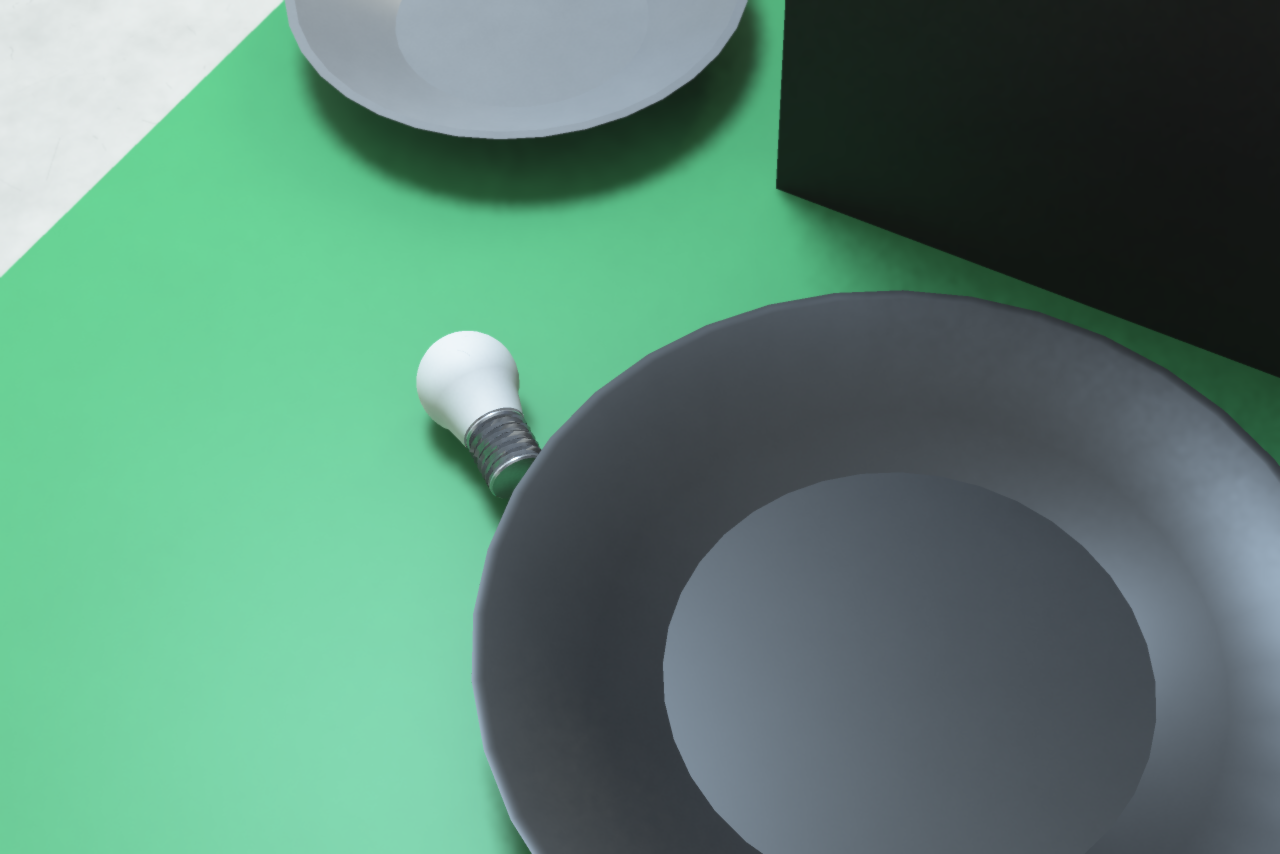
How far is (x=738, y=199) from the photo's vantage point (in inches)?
21.65

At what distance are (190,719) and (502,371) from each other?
0.117m

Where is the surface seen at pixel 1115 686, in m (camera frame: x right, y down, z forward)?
(0.114, 0.062, 0.447)

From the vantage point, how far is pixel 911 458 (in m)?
0.486

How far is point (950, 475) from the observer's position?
0.484m

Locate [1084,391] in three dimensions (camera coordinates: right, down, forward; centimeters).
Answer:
(11.5, -0.9, 48.2)

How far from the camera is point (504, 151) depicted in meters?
0.564

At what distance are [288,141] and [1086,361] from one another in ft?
0.815

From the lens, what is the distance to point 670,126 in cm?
56.9

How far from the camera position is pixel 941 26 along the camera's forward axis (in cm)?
47.4

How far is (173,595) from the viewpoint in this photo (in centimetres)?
47.3

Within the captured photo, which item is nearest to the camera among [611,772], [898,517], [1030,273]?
[611,772]

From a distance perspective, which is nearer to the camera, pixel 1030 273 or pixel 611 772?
pixel 611 772

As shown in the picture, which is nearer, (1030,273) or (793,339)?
(793,339)

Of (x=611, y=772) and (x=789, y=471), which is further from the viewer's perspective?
(x=789, y=471)

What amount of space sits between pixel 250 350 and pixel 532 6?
0.509 feet

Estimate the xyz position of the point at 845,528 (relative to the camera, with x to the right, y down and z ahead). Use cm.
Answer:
(5.2, 2.6, 47.6)

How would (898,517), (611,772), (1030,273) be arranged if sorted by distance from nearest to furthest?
(611,772), (898,517), (1030,273)

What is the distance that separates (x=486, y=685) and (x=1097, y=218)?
206mm

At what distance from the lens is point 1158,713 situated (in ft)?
1.451

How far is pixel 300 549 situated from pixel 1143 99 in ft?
0.788

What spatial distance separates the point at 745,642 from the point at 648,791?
48 millimetres

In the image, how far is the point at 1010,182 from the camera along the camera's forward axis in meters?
0.502
